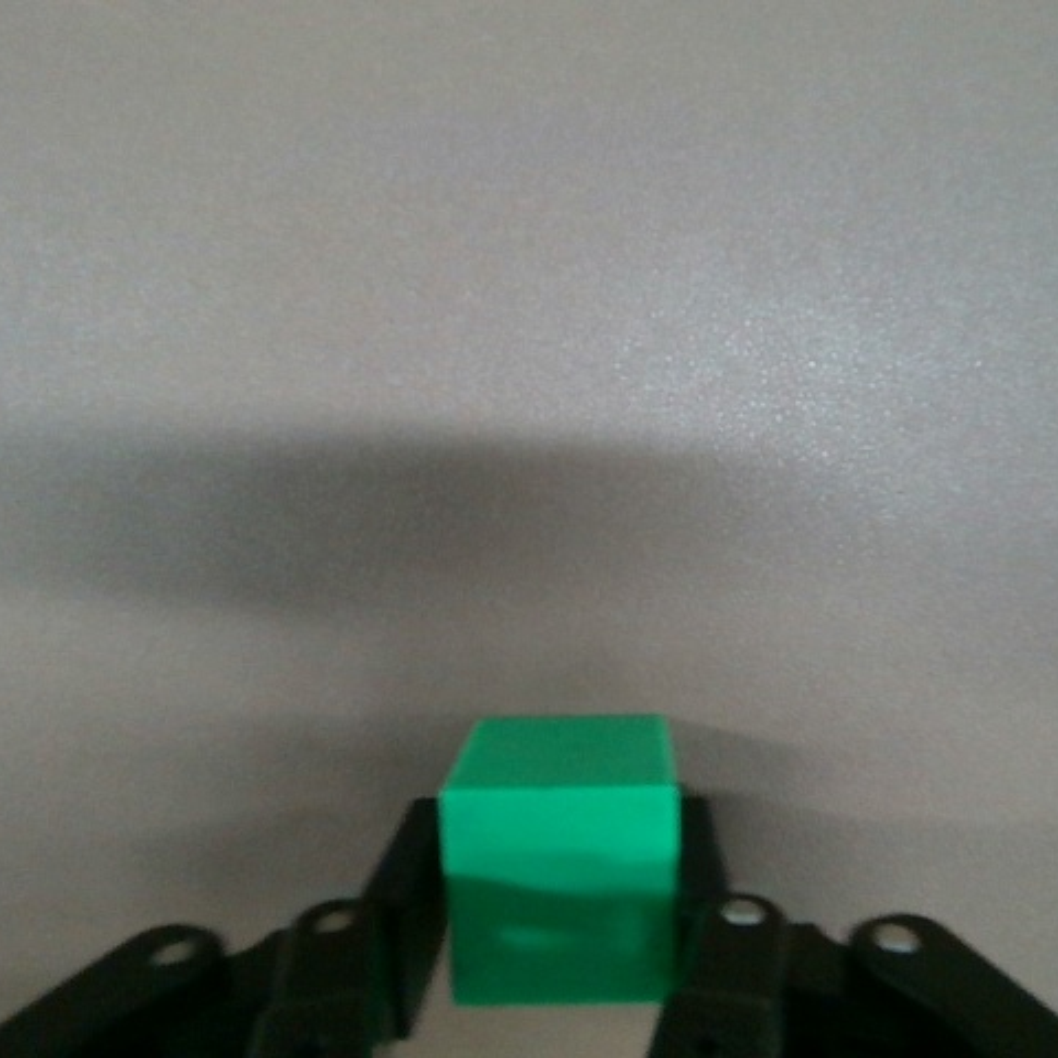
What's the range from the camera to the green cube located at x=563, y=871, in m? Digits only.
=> 0.126
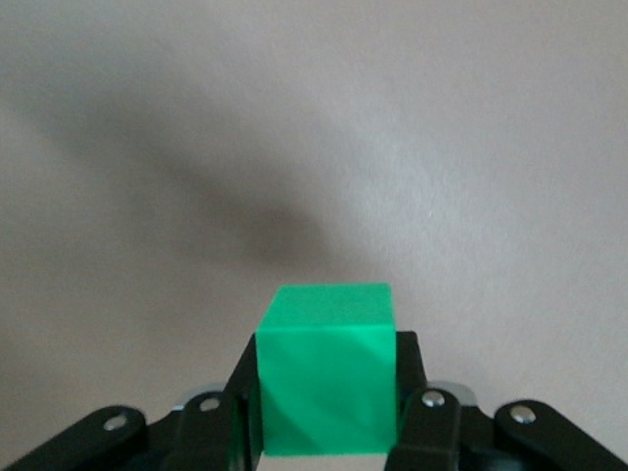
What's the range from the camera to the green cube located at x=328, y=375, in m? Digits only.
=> 0.129
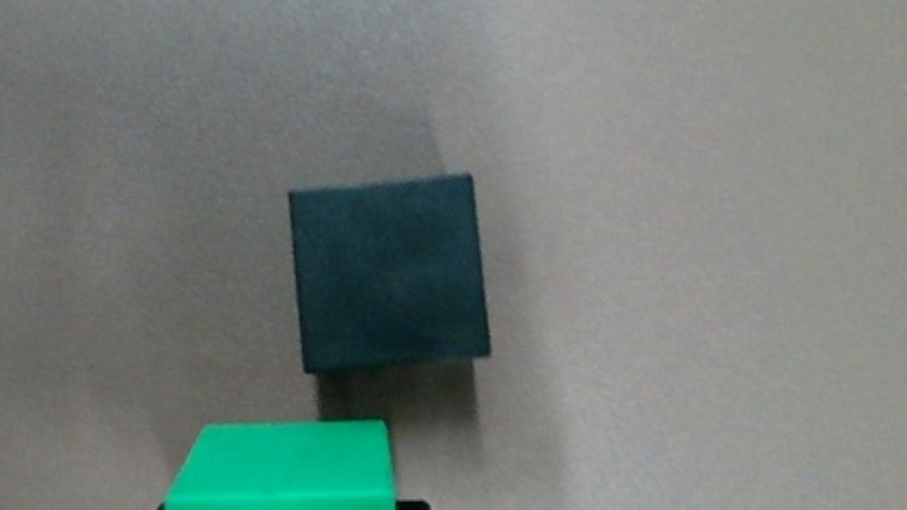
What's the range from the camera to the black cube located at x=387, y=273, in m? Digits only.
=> 0.150
